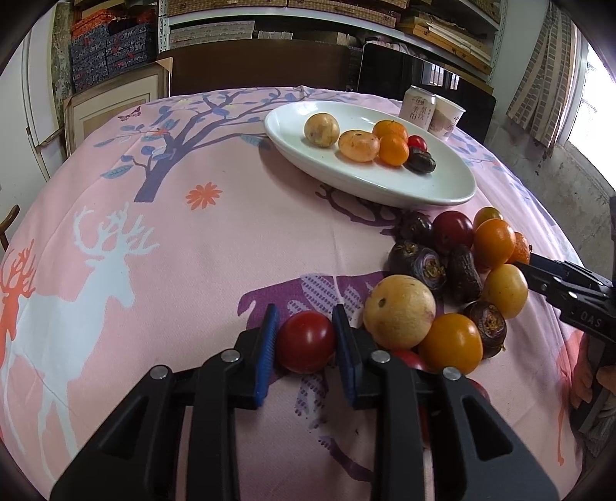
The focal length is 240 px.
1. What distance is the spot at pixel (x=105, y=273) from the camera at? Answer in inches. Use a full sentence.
In this image, the depth of the spot at pixel (x=105, y=273) is roughly 4.9 inches.
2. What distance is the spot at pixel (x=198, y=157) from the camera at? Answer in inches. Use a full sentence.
In this image, the depth of the spot at pixel (x=198, y=157) is roughly 8.9 inches.
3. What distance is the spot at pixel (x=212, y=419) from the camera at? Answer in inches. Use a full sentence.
In this image, the depth of the spot at pixel (x=212, y=419) is roughly 1.9 inches.
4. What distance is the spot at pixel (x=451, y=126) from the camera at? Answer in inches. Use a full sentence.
In this image, the depth of the spot at pixel (x=451, y=126) is roughly 14.1 inches.
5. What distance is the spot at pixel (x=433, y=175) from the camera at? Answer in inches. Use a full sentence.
In this image, the depth of the spot at pixel (x=433, y=175) is roughly 10.0 inches.
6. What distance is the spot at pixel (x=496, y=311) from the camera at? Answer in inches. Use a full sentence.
In this image, the depth of the spot at pixel (x=496, y=311) is roughly 4.8 inches.
